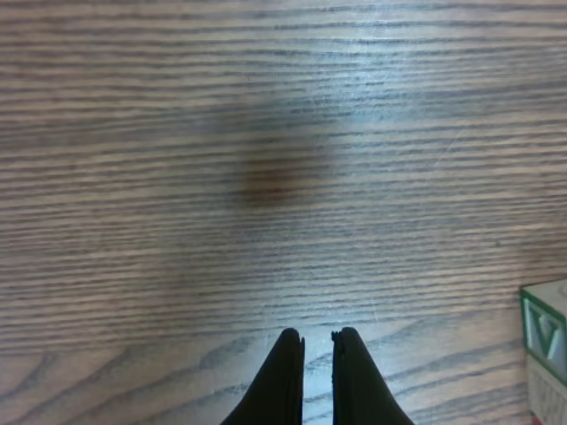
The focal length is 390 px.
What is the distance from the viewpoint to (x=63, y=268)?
155mm

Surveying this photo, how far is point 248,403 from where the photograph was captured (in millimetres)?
61

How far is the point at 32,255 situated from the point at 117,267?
33 mm

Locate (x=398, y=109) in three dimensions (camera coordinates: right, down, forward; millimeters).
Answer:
(43, -38, 140)

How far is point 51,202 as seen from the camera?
0.15 m

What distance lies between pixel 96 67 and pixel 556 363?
0.20 metres

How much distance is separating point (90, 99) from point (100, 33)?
0.02 m

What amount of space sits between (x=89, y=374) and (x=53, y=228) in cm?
6.2

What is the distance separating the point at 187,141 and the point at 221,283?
5.7cm

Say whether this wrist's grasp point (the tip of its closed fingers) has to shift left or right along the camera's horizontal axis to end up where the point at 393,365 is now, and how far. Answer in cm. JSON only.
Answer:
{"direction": "right", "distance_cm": 4.0}

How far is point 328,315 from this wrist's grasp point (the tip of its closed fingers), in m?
0.06

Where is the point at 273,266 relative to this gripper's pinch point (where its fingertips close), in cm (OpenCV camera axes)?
(-1.0, -1.3, 5.7)

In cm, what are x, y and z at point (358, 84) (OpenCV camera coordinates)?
(2.8, -4.7, 13.9)

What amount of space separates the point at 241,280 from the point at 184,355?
0.04 m

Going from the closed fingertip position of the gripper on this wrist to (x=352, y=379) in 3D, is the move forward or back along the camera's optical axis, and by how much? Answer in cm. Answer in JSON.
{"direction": "back", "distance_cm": 2.8}

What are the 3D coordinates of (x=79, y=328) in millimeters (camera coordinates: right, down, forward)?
(-81, 47, 159)

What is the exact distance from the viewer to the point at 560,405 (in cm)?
13.5

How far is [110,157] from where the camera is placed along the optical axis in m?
0.15

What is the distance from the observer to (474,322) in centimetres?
15.3

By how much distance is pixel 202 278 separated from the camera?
0.505ft

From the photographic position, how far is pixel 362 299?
15.3 cm

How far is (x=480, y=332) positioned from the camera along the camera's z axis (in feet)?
0.51
